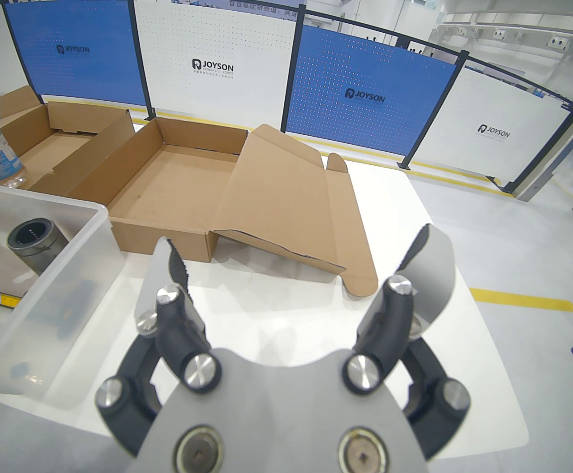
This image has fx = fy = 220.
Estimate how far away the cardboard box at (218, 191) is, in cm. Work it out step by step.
Real span: about 47.7 cm
Edges: (95, 168), (361, 219)
Span in the image = sqrt((361 - 95)^2 + (219 - 168)^2) = 271 px
Distance from the camera = focal length * real span / span in the image = 220 * 47.7 / 271 = 38.7 cm
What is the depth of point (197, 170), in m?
0.460
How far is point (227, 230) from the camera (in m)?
0.267
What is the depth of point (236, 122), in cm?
233.3
